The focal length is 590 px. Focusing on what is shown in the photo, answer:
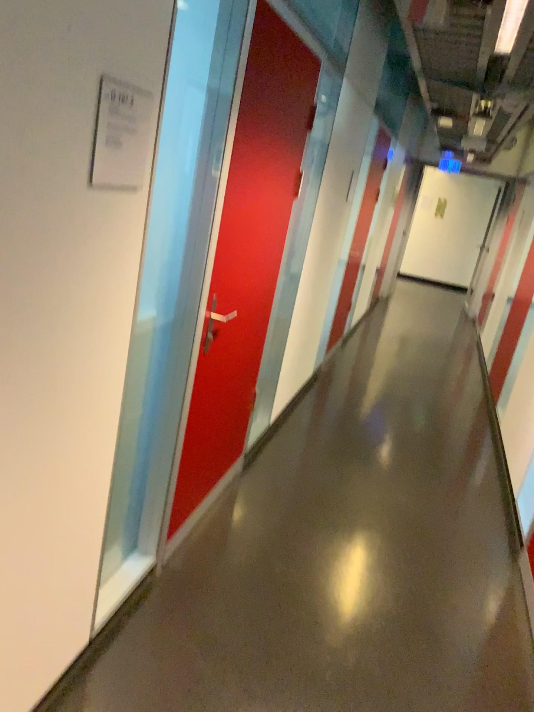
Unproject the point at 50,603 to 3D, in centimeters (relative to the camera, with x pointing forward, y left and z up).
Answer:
(158, 57, -68)

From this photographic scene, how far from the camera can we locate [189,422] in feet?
7.54

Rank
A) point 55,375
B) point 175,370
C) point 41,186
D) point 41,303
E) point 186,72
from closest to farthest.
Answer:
point 41,186
point 41,303
point 55,375
point 186,72
point 175,370

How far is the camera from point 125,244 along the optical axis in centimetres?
146

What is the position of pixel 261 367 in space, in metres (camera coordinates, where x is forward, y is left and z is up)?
(3.24, 0.03, -0.10)

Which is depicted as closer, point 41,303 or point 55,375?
point 41,303

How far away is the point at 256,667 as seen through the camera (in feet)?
6.55

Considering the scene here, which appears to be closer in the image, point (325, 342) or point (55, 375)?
point (55, 375)

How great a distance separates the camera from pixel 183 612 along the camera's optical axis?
219 cm

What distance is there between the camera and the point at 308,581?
2496mm

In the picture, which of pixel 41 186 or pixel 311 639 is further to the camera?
pixel 311 639

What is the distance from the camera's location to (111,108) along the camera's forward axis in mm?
1229

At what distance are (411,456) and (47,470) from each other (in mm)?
2990

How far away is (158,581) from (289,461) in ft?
4.37

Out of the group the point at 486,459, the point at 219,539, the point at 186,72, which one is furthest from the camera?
the point at 486,459

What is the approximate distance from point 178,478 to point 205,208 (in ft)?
3.60

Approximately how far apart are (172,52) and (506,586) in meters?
2.62

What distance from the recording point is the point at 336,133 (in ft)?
11.7

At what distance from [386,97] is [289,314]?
2035mm

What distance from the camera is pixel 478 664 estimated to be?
2.24m

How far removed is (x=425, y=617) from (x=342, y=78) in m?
2.92

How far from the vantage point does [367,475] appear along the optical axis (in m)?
3.56

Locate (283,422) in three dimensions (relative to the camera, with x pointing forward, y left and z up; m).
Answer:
(4.07, -0.12, -0.51)
